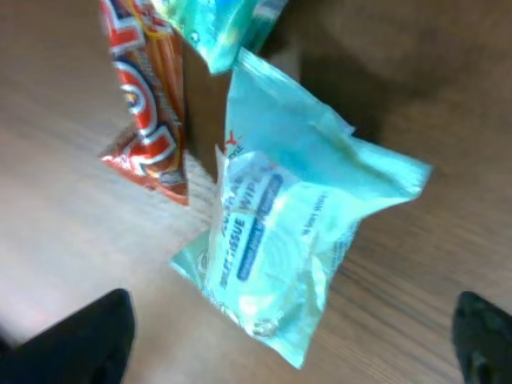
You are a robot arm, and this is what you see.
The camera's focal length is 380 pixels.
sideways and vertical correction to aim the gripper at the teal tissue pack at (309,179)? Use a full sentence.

The gripper is lined up with the teal tissue pack at (309,179) once it moves 6 mm right and 18 mm up.

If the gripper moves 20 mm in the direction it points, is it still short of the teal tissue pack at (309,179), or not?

yep

